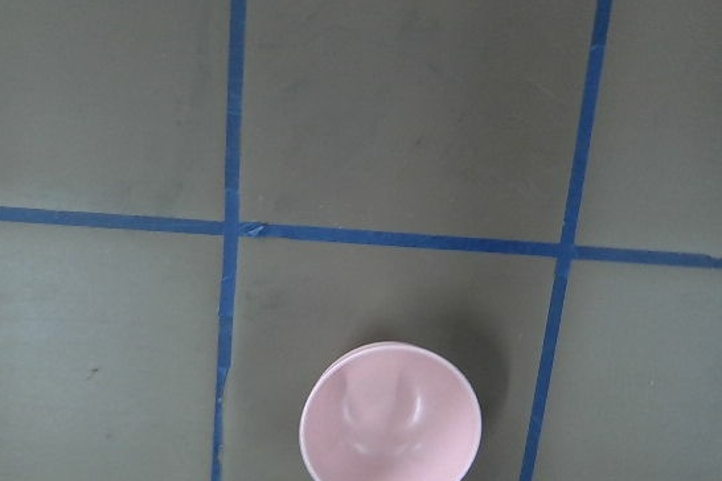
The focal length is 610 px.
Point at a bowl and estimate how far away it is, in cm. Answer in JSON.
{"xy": [392, 416], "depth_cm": 45.6}
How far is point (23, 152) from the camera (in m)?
0.405
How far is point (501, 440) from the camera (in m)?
0.465
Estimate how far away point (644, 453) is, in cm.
46.9
